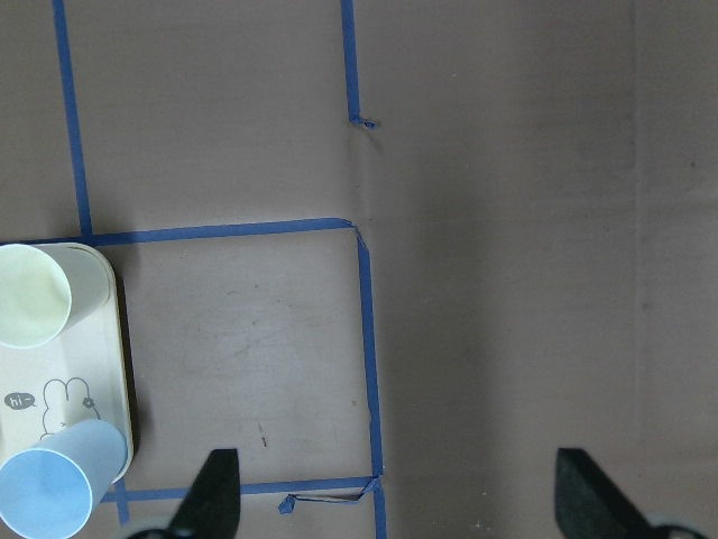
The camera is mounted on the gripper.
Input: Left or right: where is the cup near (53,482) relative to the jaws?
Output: left
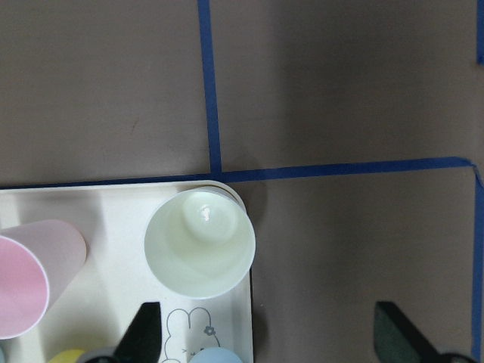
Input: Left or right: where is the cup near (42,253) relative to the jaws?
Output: left
